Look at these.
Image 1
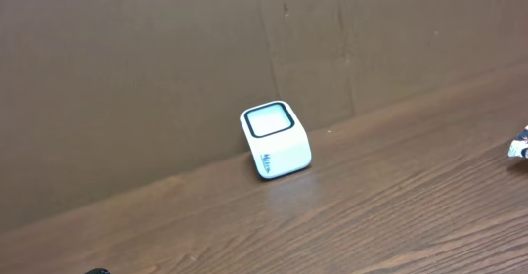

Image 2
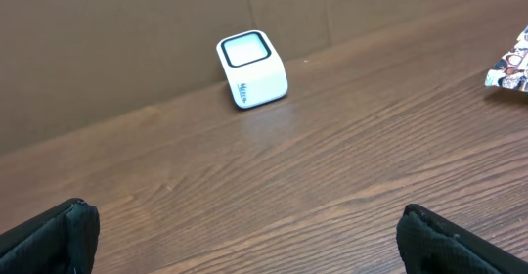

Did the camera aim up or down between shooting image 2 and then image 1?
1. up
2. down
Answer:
1
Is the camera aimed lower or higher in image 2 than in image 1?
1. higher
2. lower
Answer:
2
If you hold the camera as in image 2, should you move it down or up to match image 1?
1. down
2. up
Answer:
2
